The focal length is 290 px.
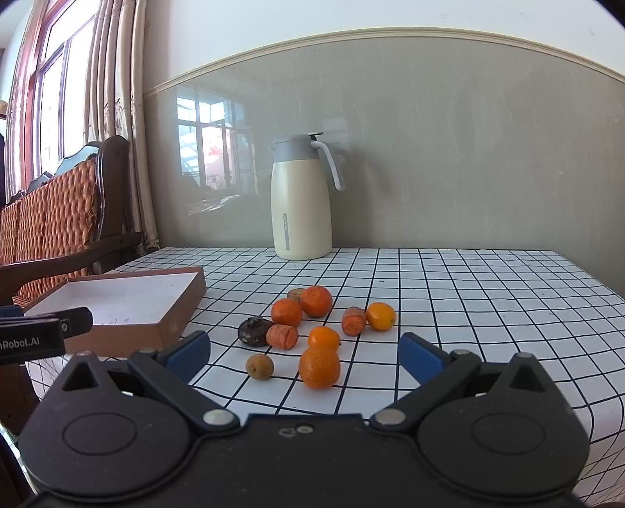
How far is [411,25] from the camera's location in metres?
0.513

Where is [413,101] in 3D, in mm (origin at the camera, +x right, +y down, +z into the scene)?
(251, -394, 580)

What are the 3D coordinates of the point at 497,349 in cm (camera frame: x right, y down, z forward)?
(20.9, 9.0, 26.2)

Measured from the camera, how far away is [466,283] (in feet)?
1.432

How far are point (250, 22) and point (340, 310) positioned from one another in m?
0.838

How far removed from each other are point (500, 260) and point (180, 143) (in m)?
0.931

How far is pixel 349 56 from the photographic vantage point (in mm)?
586

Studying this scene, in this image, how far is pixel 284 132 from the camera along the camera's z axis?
2.280 feet

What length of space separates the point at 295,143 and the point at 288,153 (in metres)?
0.027

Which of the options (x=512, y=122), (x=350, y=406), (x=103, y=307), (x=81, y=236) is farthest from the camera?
(x=81, y=236)

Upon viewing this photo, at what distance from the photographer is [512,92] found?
48.6 cm

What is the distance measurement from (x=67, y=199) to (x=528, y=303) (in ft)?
4.263

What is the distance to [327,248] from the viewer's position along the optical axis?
651 millimetres

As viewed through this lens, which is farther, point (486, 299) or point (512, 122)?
point (512, 122)

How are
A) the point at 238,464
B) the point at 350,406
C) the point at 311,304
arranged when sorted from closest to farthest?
the point at 238,464, the point at 350,406, the point at 311,304

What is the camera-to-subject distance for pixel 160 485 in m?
0.034

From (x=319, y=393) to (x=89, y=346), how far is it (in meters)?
0.295

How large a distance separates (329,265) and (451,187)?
35.0 centimetres

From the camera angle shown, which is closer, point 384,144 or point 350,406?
point 350,406

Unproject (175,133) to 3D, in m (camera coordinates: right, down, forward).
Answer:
(-0.417, -0.422, 0.786)

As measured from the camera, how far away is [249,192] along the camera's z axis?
0.774 meters

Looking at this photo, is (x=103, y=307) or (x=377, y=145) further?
(x=377, y=145)

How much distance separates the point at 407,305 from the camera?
393 millimetres
